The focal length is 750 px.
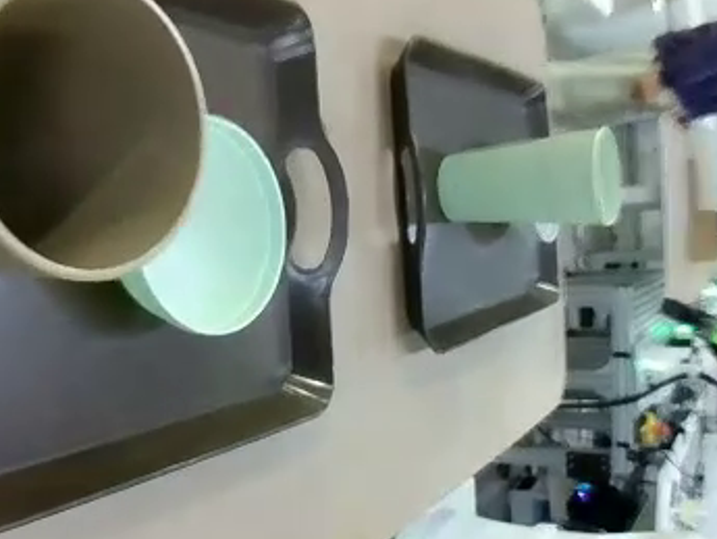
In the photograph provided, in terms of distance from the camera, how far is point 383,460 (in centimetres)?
63.6

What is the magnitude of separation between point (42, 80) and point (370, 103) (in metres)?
0.409

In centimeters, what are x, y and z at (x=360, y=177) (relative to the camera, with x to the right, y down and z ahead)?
(0.2, -7.4, 61.1)

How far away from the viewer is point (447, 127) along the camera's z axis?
745 mm

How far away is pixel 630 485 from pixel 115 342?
282.6 centimetres

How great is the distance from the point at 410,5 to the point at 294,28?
8.94 inches

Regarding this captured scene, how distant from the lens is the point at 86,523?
37.3cm

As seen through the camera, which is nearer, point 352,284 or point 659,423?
point 352,284

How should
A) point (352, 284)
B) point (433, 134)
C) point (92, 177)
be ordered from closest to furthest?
point (92, 177)
point (352, 284)
point (433, 134)

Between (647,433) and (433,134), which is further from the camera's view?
(647,433)

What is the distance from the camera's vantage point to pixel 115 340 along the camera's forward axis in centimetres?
39.4

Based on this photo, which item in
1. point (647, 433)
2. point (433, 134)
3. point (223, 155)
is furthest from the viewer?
point (647, 433)

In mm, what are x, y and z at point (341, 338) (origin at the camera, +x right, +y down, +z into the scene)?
(-13, 53, 587)

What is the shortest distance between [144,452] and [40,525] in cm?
7.1

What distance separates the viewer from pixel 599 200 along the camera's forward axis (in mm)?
629

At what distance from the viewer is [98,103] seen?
0.245m

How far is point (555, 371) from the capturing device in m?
1.044

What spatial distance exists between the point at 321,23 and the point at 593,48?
3748 mm

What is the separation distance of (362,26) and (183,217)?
45.0 centimetres

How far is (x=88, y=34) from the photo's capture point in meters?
0.221

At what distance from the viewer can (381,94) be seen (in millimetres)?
644

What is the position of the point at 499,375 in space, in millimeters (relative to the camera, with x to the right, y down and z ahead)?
(163, 122, 857)

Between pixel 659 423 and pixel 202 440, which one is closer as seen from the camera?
pixel 202 440
